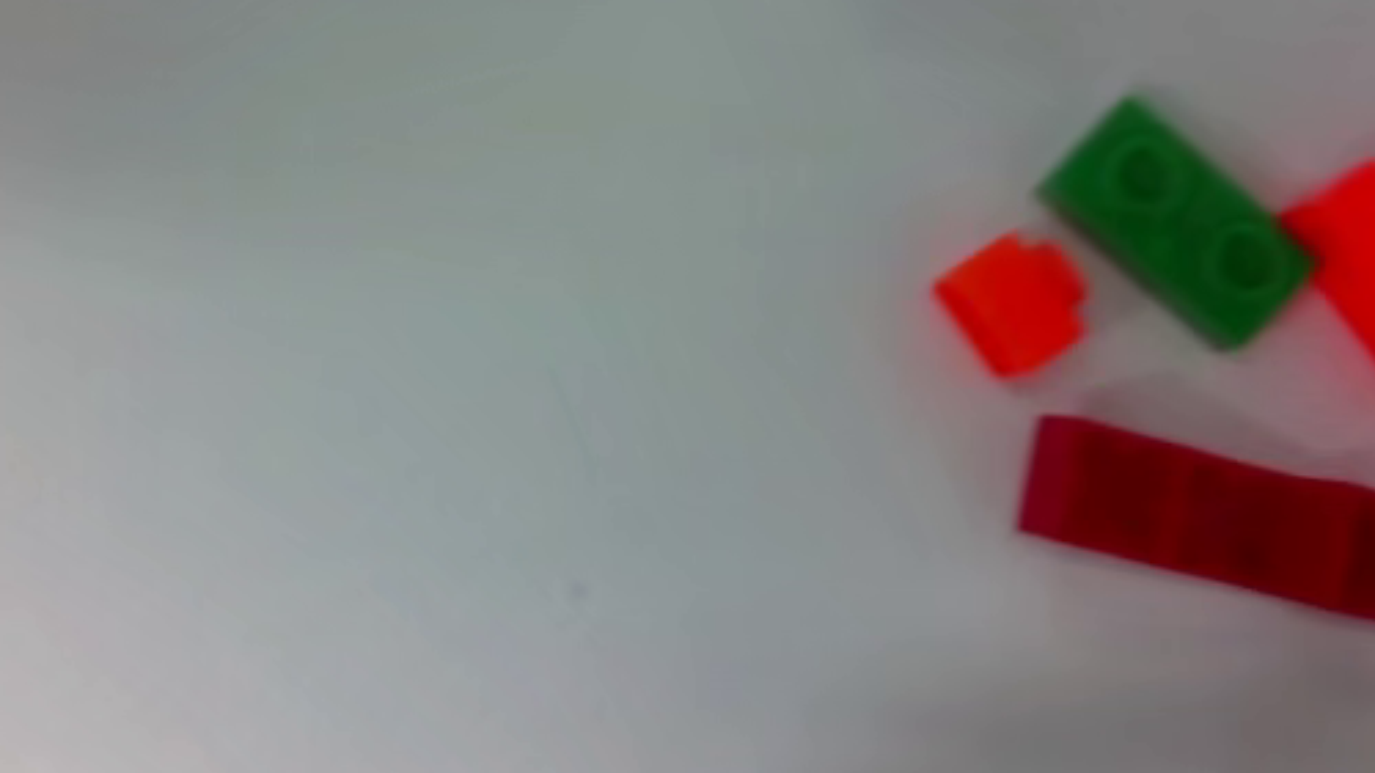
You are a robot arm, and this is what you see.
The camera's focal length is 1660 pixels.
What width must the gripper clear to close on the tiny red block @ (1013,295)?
1.6 cm
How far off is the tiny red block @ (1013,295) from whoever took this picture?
20.7 cm
